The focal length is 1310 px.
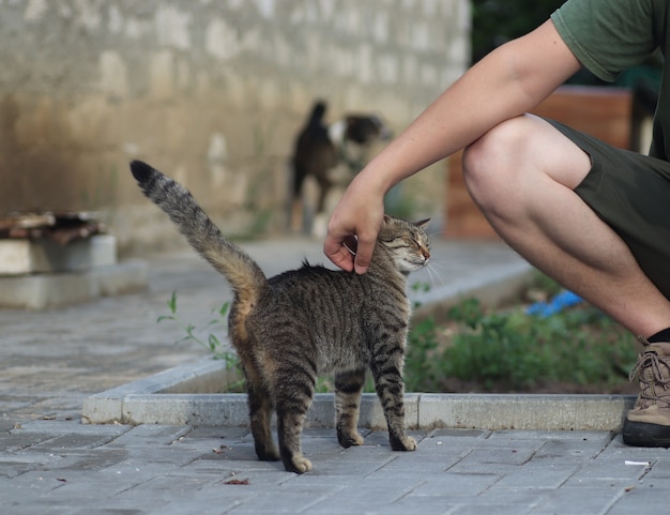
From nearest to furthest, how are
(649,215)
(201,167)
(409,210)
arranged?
(649,215) → (201,167) → (409,210)

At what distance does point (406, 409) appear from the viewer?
180 inches

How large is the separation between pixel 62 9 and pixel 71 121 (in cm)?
81

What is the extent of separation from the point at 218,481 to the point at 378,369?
760mm

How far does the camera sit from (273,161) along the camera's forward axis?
41.7 ft

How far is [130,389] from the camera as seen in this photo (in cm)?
483

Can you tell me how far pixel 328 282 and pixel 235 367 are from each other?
3.72ft

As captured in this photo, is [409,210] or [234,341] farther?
[409,210]

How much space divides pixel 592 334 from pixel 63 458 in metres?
4.01

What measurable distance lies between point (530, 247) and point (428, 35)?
12.3 meters

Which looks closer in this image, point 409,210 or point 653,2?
point 653,2

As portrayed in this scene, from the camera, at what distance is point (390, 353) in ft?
14.1

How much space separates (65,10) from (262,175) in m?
3.44

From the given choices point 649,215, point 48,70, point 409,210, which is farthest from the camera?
point 409,210

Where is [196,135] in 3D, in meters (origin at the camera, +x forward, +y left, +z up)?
(11.31, 1.20, 1.06)

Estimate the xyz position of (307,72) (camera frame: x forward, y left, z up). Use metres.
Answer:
(13.30, 0.28, 1.88)

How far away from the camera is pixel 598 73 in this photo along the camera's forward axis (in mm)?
4113

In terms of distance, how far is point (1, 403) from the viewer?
16.4ft

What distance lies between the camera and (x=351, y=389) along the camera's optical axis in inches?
173

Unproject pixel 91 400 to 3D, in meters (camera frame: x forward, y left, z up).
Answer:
(4.63, 0.86, -0.51)

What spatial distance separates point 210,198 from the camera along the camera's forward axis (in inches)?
455

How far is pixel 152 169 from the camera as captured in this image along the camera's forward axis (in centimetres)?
404

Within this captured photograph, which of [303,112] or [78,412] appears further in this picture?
[303,112]
